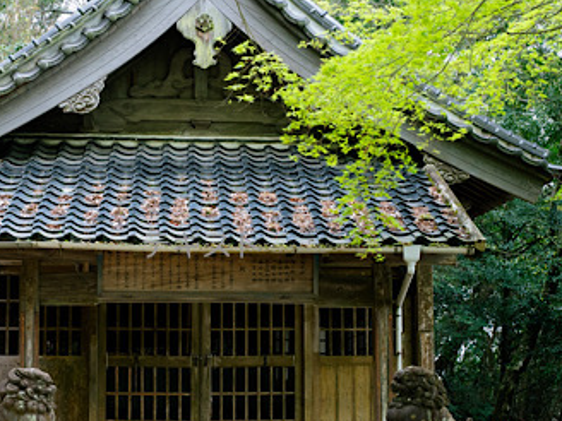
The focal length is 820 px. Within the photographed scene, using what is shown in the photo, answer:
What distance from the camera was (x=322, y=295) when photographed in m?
8.68

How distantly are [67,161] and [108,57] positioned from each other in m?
1.19

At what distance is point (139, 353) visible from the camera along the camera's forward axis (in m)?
9.37

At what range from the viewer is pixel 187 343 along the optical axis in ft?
31.2

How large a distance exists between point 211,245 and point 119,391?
2.92 meters

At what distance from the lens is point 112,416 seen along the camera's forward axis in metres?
9.30

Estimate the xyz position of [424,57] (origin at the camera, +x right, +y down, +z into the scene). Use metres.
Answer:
(1.11, -1.19, 6.63)

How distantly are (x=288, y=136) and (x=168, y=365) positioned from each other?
9.70 feet

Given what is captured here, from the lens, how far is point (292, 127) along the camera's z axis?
8337 millimetres

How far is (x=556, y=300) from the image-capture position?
12.4 meters

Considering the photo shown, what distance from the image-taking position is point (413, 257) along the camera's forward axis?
766 cm

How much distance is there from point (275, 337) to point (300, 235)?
8.01ft

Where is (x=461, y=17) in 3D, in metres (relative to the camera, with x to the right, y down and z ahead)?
(1.27, -1.36, 6.04)

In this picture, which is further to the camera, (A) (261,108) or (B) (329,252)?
(A) (261,108)

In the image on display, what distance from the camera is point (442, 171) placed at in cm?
907

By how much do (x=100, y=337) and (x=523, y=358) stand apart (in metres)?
7.38

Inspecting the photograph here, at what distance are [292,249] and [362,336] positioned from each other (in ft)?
8.92

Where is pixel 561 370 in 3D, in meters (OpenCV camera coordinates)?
(4.43, 2.56, 13.43)

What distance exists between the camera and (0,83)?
327 inches

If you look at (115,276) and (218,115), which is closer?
(115,276)

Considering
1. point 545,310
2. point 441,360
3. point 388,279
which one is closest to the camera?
point 388,279

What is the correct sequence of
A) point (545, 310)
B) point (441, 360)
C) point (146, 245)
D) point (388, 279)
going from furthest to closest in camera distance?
1. point (441, 360)
2. point (545, 310)
3. point (388, 279)
4. point (146, 245)
